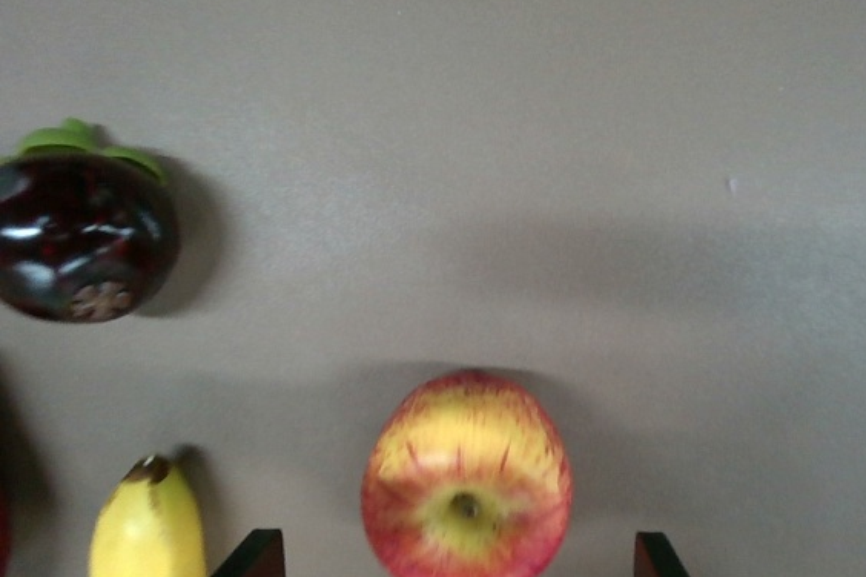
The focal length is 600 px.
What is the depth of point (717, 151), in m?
0.227
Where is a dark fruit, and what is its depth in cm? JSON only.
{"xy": [85, 241], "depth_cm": 18.4}
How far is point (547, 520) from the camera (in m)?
0.185
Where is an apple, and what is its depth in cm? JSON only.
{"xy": [469, 488], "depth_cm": 18.2}
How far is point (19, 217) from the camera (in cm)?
18.0
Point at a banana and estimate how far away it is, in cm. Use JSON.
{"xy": [146, 540], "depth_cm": 21.8}
